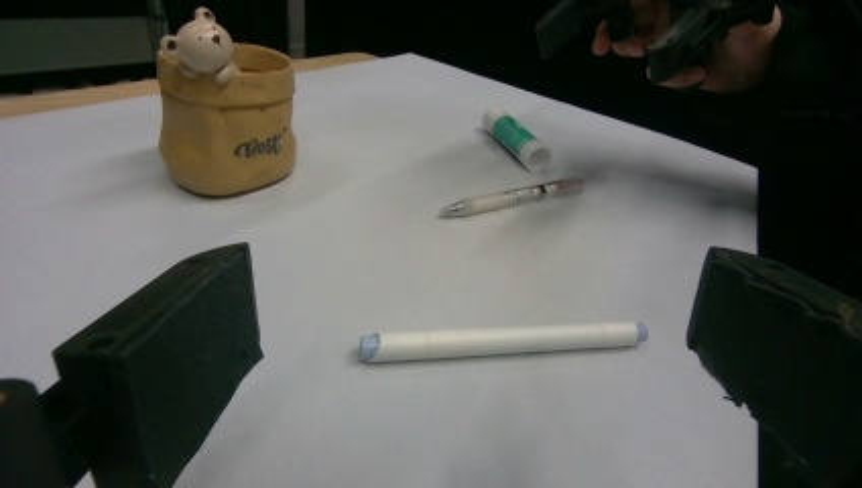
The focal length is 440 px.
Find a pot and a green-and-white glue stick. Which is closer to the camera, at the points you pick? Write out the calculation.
Pot: pixel (224, 120), depth ≈ 25.4 cm
Green-and-white glue stick: pixel (515, 139), depth ≈ 40.1 cm
Compare the depths: 25.4 < 40.1
Closer to the camera: pot
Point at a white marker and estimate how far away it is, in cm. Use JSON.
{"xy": [499, 340], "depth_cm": 20.5}
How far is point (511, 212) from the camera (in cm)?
32.8
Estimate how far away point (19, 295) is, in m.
0.193
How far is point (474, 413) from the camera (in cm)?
18.3
